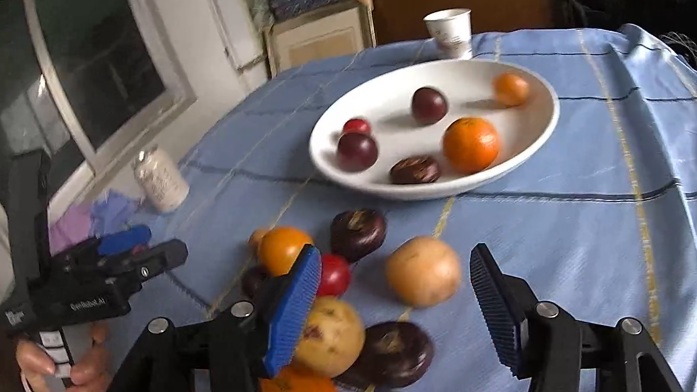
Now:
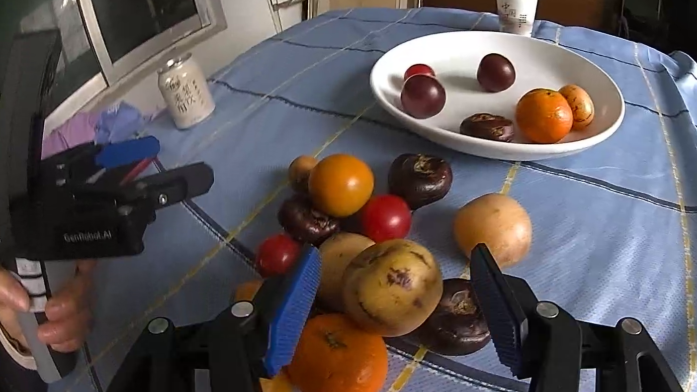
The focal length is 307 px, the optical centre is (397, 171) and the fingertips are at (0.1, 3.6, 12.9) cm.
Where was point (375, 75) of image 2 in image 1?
[313, 139]
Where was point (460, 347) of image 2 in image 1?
[394, 382]
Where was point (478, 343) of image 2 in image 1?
[406, 377]
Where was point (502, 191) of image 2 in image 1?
[437, 228]
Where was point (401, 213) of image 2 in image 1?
[340, 269]
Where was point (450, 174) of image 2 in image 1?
[383, 223]
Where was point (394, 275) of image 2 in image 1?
[308, 330]
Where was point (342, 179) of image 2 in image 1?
[282, 248]
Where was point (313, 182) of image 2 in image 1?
[261, 254]
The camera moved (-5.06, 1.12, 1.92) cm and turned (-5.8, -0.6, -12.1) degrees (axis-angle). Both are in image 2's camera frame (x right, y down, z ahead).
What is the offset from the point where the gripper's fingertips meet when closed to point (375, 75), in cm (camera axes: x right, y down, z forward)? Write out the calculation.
In image 1: (313, 139)
Lens distortion: small
With the camera's turn undone = (313, 139) rotated by (5.8, 0.6, 12.1) degrees = (327, 91)
Parallax in x = 327 - 375 = -48 px
Pixels from centre = 327 - 397 = -70 px
Depth = (focal length × move right - pixels from centre × move ahead) / parallax = (307 × (-5.06) - (-70) × 1.92) / (-48) = (-1553.42 - (-134.4)) / (-48) = -1419.02 / (-48) = 29.6 cm
Right of the camera ≈ -2.3 cm
Down from the camera ≈ -9.6 cm
Offset = (right, down, depth) - fingertips = (-2.3, -9.6, 29.6) - (0.1, 3.6, 12.9) = (-2.4, -13.2, 16.7) cm
If I closed now, would that point be between the fingertips? no
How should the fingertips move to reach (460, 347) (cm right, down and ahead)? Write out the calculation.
In image 1: (394, 382)
Lens distortion: too large to triangulate
Depth ≈ 12.2 cm
Right of the camera ≈ 2.9 cm
Down from the camera ≈ 8.1 cm
Offset = (right, down, depth) - fingertips = (2.9, 8.1, 12.2) - (0.1, 3.6, 12.9) = (2.8, 4.5, -0.7) cm
If I closed now, would that point be between the fingertips? no
